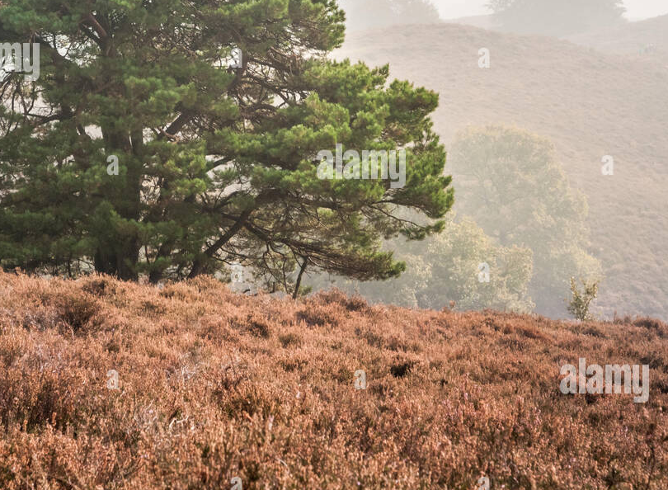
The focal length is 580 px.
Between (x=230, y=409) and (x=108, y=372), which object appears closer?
(x=230, y=409)

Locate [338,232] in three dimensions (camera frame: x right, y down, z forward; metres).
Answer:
(0.13, -0.33, 14.04)

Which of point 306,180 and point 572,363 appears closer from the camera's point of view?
point 572,363

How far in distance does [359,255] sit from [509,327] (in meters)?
4.68

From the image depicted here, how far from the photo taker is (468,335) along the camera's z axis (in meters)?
9.66

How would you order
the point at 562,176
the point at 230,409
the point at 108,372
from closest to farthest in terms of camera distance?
the point at 230,409
the point at 108,372
the point at 562,176

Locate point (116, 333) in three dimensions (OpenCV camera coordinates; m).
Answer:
(-2.48, 1.00, 6.81)

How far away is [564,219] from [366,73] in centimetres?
3473

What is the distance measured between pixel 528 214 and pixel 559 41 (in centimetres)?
4392

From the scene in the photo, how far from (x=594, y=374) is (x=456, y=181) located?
140 ft

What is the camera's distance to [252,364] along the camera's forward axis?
5917 millimetres

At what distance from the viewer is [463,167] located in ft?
156

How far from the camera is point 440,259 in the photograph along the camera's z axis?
3400cm

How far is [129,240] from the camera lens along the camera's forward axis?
13.0 metres

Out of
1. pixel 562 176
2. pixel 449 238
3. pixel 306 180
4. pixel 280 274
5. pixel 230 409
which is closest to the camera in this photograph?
pixel 230 409

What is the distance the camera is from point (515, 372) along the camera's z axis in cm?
703

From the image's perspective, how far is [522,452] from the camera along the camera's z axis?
3.67 m

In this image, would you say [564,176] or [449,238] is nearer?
[449,238]

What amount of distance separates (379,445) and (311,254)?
11.4 meters

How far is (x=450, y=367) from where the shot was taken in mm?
6982

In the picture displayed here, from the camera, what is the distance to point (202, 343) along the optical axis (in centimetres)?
686

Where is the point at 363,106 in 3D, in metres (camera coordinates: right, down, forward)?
(0.69, -3.22, 13.10)

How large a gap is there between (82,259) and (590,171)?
4897 cm
